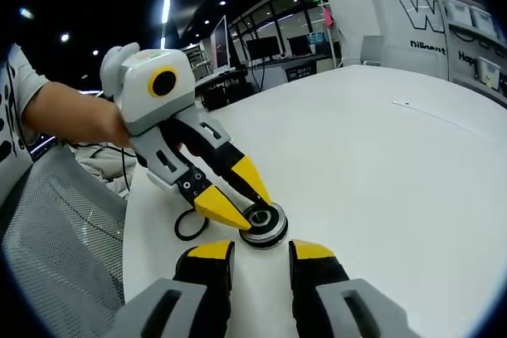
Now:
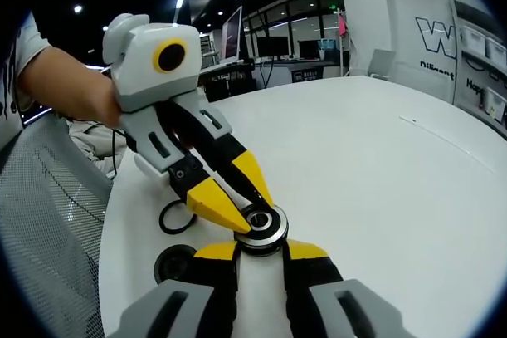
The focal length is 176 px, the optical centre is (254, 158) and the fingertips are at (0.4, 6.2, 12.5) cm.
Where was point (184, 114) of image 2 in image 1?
[186, 128]
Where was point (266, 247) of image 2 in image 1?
[267, 240]
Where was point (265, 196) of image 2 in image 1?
[264, 196]
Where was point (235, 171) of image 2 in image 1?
[235, 176]
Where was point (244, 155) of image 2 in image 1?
[242, 161]
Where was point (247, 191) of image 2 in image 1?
[248, 193]
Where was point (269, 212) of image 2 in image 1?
[268, 209]
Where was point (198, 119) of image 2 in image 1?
[199, 131]
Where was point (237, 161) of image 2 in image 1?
[236, 167]
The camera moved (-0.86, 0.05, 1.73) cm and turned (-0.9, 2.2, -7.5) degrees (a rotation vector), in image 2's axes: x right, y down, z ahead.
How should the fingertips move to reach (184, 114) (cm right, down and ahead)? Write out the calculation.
In image 1: (186, 128)
Lens distortion: small
With the camera's turn undone = (186, 128) rotated by (0.9, -2.2, 7.5) degrees = (183, 115)
Disparity in x = 183 - 184 = -1 px, too small to triangulate
Depth ≈ 13.7 cm
Right of the camera ≈ -6.0 cm
Down from the camera ≈ -3.8 cm
From the fingertips = (right, down, depth) - fingertips = (-6.0, -3.8, 13.7) - (0.4, 6.2, 12.5) = (-6.4, -10.0, 1.2) cm
Is that point where the fingertips would close? no
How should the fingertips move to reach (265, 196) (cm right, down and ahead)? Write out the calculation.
In image 1: (264, 196)
Lens distortion: too large to triangulate
Depth ≈ 13.3 cm
Right of the camera = (x - centre x) * depth / focal length = (265 - 254) * 13.3 / 176 = 0.8 cm
Down from the camera = (y - centre y) * depth / focal length = (196 - 158) * 13.3 / 176 = 2.9 cm
From the fingertips = (right, down, depth) - fingertips = (0.8, 2.9, 13.3) - (0.4, 6.2, 12.5) = (0.4, -3.3, 0.8) cm
Is that point where the fingertips would close? no
